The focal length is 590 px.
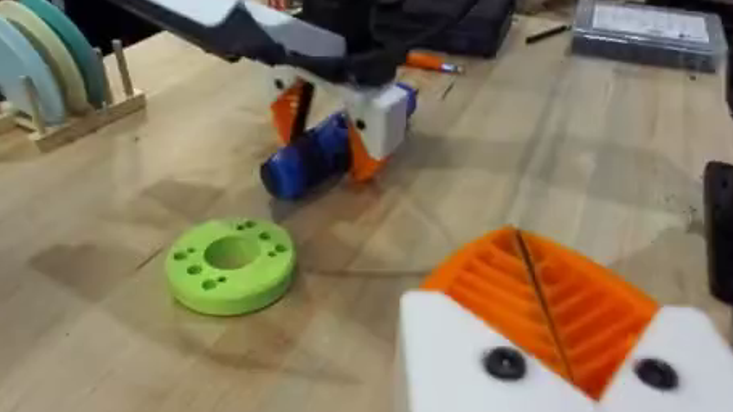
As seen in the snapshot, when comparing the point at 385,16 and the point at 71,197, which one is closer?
the point at 71,197

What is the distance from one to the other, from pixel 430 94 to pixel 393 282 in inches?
13.06

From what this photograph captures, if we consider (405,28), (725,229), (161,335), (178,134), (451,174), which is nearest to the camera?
(161,335)

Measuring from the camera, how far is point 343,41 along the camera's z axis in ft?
1.394

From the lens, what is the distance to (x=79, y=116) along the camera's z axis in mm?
577

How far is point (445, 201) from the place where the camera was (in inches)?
19.82

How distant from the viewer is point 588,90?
2.307 feet

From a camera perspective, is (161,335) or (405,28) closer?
(161,335)

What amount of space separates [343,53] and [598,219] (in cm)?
25.0

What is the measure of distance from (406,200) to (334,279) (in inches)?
4.58

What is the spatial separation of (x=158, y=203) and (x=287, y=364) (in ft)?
0.685

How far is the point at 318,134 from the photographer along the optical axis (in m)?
0.512

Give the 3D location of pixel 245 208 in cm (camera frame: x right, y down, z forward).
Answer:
(-10.0, 0.2, 48.6)

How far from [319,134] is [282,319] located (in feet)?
0.616

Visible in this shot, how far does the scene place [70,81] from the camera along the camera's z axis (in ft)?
1.774

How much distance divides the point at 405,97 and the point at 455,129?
6.67 inches

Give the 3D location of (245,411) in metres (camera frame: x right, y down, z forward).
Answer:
(-0.067, 0.115, 0.327)

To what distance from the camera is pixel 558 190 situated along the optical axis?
1.715 ft

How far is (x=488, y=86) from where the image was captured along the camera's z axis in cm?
70.9

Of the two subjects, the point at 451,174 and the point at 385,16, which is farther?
the point at 385,16

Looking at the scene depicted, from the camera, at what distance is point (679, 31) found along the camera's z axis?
804 millimetres

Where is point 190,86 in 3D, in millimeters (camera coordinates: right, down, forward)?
(-203, -138, 684)

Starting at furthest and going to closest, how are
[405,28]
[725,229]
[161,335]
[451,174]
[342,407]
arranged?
[405,28] → [451,174] → [725,229] → [161,335] → [342,407]
